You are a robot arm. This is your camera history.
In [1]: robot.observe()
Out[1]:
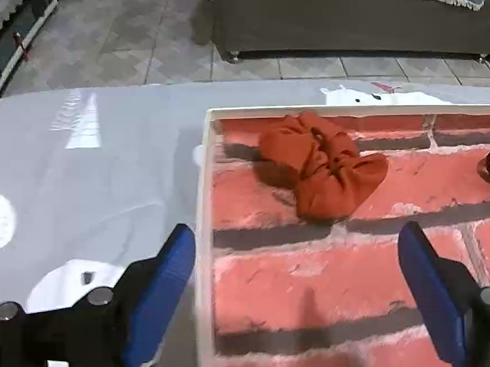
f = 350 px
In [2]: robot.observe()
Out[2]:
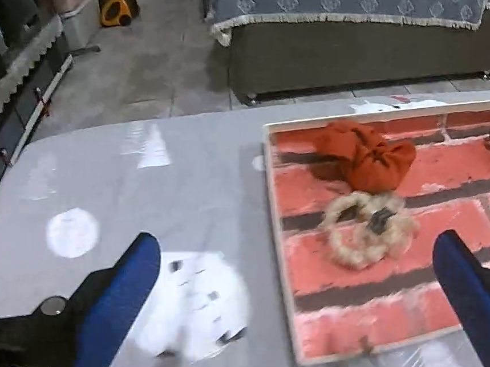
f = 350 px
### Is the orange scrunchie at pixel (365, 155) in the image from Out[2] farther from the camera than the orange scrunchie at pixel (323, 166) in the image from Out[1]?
yes

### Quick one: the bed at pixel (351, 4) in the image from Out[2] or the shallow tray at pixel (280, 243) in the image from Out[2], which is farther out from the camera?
bed

